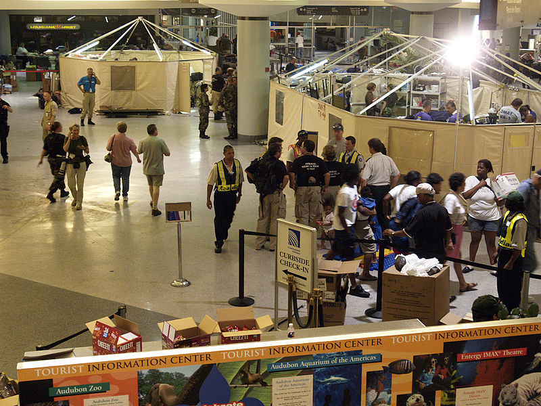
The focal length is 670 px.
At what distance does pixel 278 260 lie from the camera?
6777 mm

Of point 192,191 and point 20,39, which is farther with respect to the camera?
point 20,39

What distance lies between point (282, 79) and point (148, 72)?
6675 mm

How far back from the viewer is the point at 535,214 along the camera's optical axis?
27.3 feet

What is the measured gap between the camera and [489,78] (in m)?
14.5

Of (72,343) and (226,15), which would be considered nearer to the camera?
(72,343)

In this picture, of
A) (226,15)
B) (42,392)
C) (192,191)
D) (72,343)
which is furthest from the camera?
(226,15)

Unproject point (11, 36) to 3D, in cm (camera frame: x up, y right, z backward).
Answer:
(967, -1511, -3900)

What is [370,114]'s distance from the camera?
12742 mm

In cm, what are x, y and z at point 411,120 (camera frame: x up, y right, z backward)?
(143, 246, -1166)

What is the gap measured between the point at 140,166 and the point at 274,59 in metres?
17.3

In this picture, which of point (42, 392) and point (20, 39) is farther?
point (20, 39)

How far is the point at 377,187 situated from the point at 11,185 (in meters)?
7.91

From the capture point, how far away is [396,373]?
394cm

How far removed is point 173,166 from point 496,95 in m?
7.79

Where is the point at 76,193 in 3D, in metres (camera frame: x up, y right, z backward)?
(0.18, -3.54, -12.24)

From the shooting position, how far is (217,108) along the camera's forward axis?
22.4 m

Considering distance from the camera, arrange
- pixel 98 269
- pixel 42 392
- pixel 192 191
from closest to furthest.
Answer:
1. pixel 42 392
2. pixel 98 269
3. pixel 192 191

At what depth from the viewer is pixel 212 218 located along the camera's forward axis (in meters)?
12.0

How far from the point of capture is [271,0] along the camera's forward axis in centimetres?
1670

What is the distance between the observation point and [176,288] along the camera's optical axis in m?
8.93

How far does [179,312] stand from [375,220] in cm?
322

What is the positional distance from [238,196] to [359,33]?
102 ft
